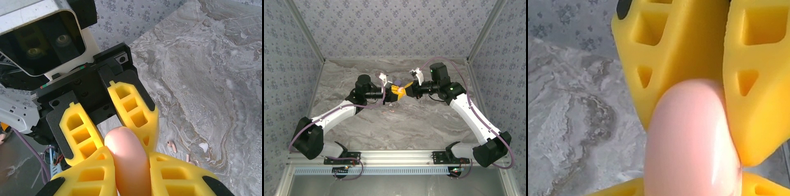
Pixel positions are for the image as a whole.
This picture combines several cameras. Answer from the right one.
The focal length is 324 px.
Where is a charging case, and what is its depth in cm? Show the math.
Position in the image: (690, 155)
Endpoints: (644, 174), (741, 174)
Apparent size = 741 - 644 = 97 px
Real size ≈ 1.8 cm
Distance from the camera = focal length · real size / apparent size = 324 · 1.8 / 97 = 6.0 cm
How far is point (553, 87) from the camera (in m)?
0.538
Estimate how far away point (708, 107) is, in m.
0.061
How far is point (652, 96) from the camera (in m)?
0.072
